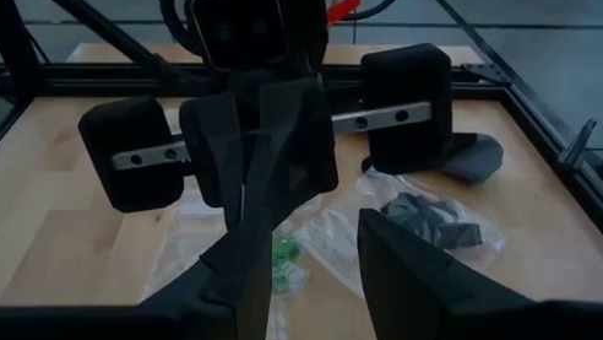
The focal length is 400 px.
Input: Find which of the point at 204,156 and the point at 161,206 lies farther from the camera. Return JSON.
Output: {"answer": "point at 161,206"}
Input: Is the camera more than 33 inches away from the point at 97,287? Return JSON.
Output: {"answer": false}
Input: Work out how far the point at 136,25 is from the camera's viewpoint. Give it in inches. Return JSON.
Output: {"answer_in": 94.2}
Input: Please give distance of the point at 136,25 from the point at 97,287. Give it in inches. Return JSON.
Output: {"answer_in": 95.5}
Input: Estimate the camera's range to the point at 207,260. Give it in inches. Return JSON.
Output: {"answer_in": 2.9}
Input: Which sits further from the lens, the point at 430,172 or the point at 162,257? Return JSON.
Output: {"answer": "point at 430,172"}
Input: how far is it the point at 162,257 to the point at 207,260
Give it in inches. Return JSON.
Output: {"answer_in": 13.4}
Input: How far apart are the point at 430,172 and the point at 204,156 in real space, point to point? Give it in inches. Return JSON.
Output: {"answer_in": 14.8}
